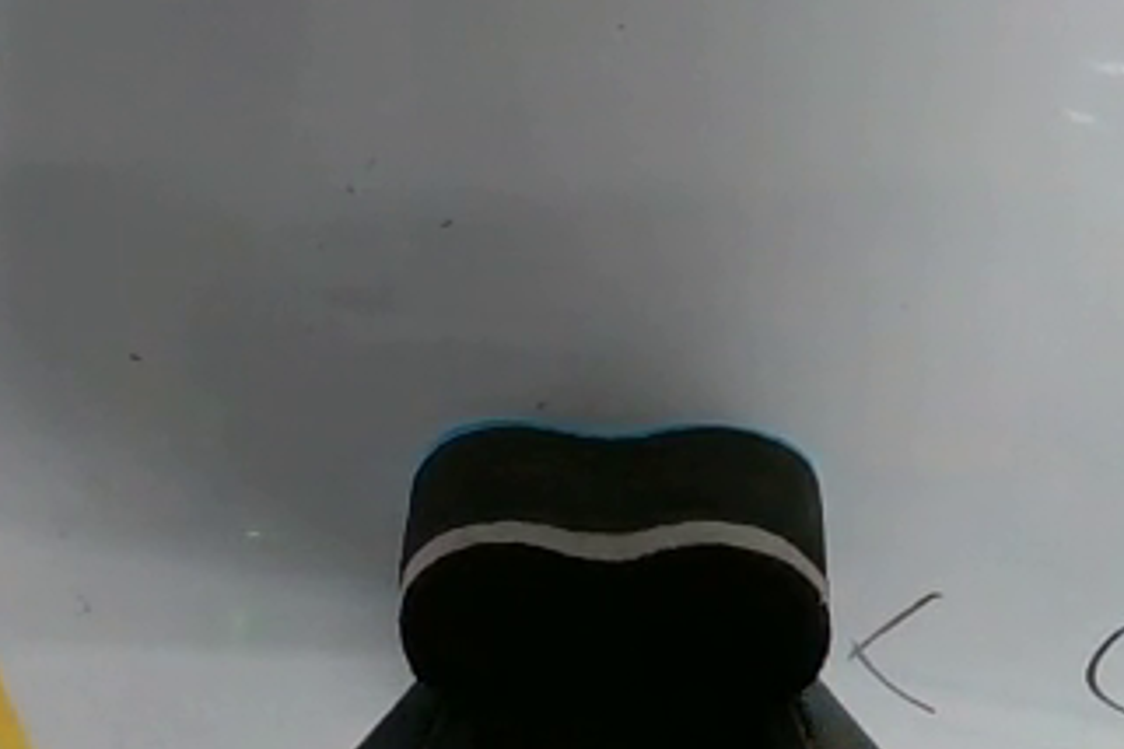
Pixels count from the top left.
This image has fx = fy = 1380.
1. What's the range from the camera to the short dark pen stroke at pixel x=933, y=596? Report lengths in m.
0.156 m
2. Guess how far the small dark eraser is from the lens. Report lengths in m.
0.123 m
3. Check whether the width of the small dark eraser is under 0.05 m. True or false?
true
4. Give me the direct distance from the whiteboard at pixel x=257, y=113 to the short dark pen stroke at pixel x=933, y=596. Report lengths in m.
0.089 m
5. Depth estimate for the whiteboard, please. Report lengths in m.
0.113 m
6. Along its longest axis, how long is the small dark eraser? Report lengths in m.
0.039 m
